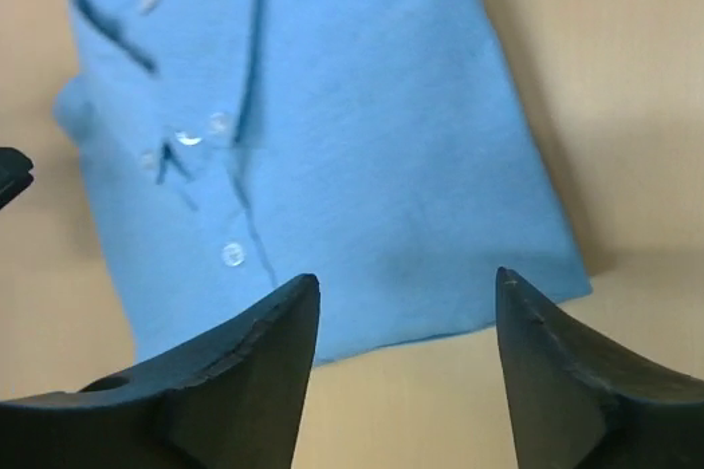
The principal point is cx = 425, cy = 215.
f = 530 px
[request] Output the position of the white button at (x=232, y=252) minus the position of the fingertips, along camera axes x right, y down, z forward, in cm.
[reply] (-8.6, -0.2, 10.1)
